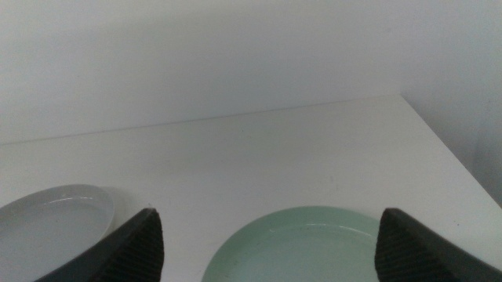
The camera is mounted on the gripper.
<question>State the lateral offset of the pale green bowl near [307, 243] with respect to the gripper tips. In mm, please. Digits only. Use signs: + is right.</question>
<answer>+49</answer>
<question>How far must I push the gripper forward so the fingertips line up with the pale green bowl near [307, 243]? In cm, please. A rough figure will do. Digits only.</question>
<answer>19</answer>
